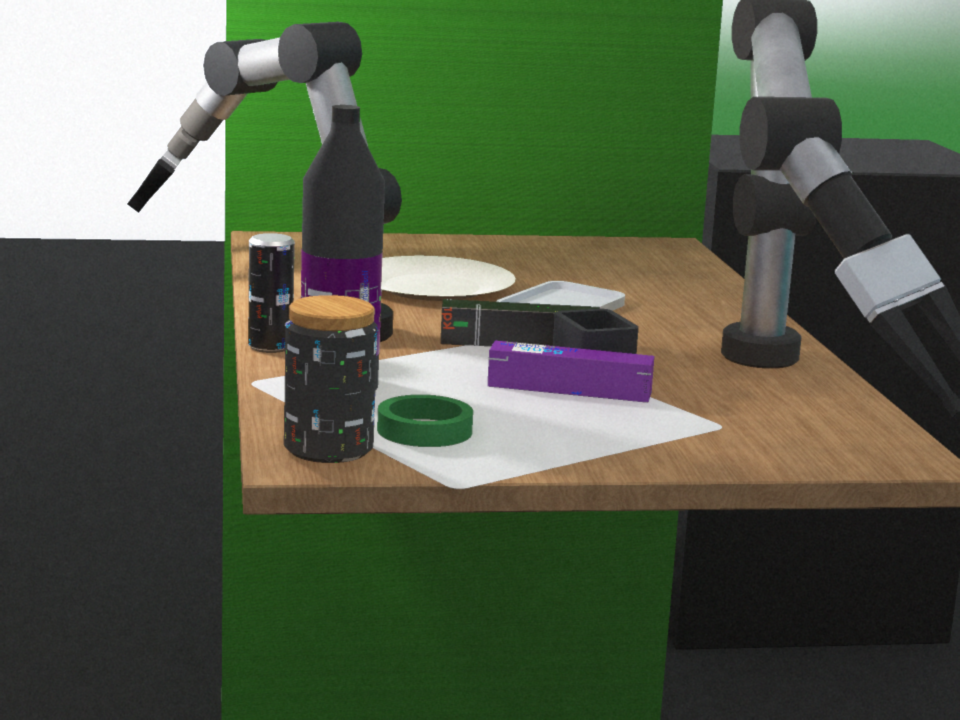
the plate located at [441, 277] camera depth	2.40 m
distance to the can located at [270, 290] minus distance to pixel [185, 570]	-1.52 m
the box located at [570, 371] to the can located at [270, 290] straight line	0.37 m
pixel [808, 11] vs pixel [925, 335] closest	pixel [808, 11]
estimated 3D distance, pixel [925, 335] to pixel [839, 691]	0.67 m
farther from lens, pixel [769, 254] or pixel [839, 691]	pixel [839, 691]
